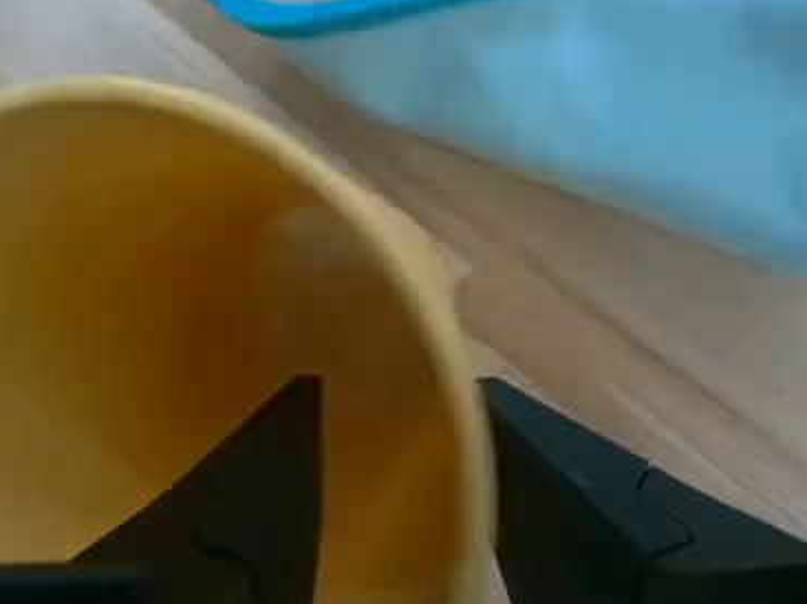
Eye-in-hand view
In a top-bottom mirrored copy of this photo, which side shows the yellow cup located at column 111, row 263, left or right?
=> Left
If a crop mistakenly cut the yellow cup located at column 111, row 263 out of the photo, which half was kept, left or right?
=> Right
